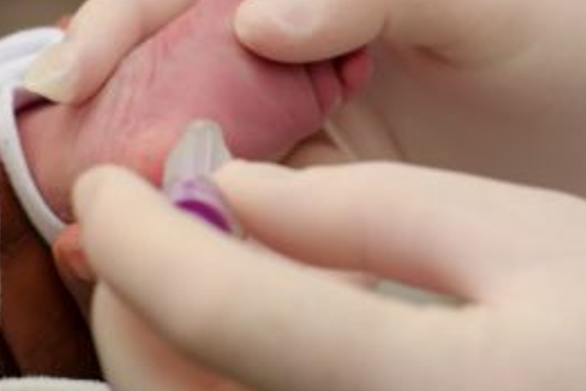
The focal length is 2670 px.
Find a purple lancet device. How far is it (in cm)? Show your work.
Position in the image: (198, 174)
Edges: (191, 122), (207, 223)
Apparent size = sqrt((207 - 191)**2 + (223 - 122)**2) = 102 px
Real size ~ 1.9 cm
Distance = focal length * real size / apparent size = 2670 * 1.9 / 102 = 49.7 cm
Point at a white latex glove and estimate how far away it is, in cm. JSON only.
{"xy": [465, 59], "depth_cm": 55.3}
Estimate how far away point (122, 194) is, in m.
0.455
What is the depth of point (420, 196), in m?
0.465
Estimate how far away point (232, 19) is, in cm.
52.0
